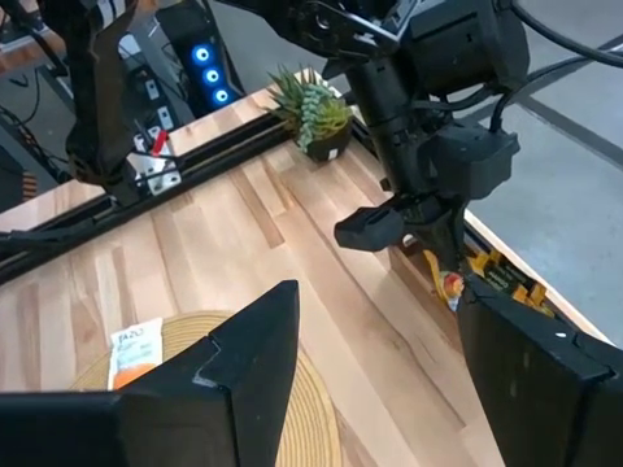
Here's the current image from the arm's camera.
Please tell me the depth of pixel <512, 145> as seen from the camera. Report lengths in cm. 30.0 cm.
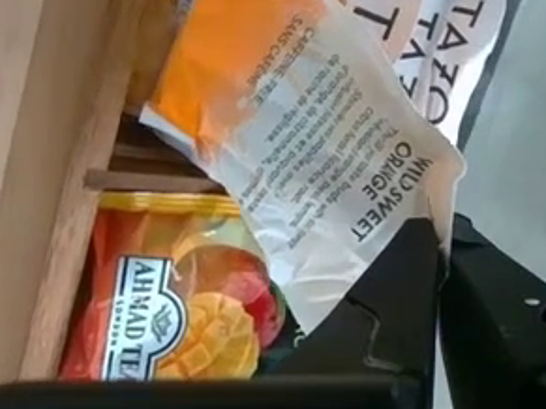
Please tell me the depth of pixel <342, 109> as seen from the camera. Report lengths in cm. 11.2 cm.
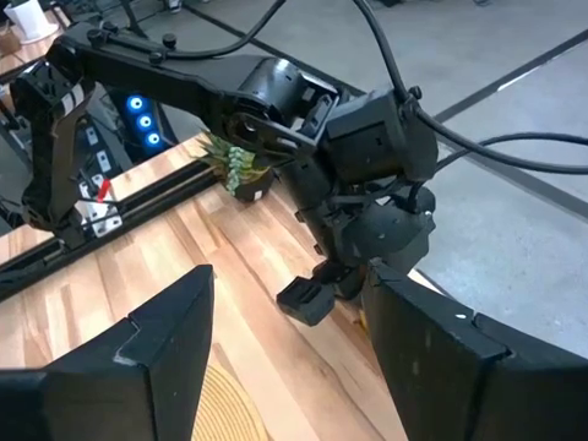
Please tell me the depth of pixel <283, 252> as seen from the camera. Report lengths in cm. 61.0 cm.
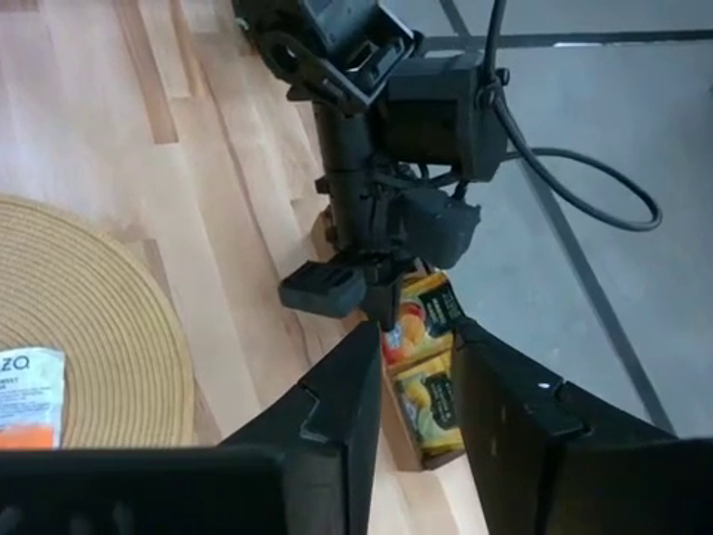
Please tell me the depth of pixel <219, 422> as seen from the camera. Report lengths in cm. 40.6 cm.
